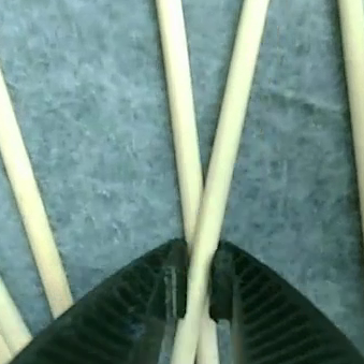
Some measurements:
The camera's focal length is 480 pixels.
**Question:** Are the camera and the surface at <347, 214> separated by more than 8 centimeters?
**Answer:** yes

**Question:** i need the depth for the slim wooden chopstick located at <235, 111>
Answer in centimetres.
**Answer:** 11.4 centimeters

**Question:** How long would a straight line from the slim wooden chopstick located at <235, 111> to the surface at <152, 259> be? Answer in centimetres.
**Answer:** 4.0 centimeters

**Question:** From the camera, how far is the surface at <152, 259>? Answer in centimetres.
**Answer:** 11.4 centimeters

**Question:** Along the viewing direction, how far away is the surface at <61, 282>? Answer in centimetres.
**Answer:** 12.4 centimeters

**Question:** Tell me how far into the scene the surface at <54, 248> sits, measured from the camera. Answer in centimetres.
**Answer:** 12.3 centimeters

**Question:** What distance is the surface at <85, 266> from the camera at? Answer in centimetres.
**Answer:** 12.6 centimeters

